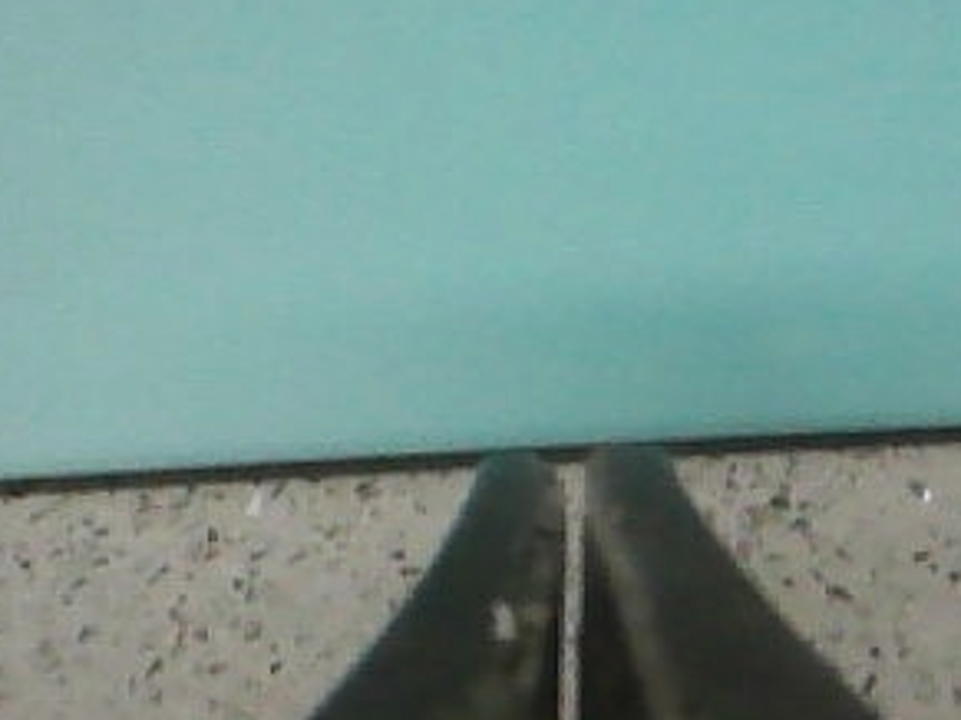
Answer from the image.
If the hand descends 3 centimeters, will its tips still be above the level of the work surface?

yes

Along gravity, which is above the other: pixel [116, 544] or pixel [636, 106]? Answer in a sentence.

It's pixel [636, 106].

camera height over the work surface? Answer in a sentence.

The camera is at 14.7 centimeters.

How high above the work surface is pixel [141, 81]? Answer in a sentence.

Its height is 6.4 centimeters.

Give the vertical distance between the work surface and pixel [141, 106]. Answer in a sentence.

It's 6.0 centimeters up.

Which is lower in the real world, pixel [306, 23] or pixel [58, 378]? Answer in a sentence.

Pixel [58, 378] is lower.

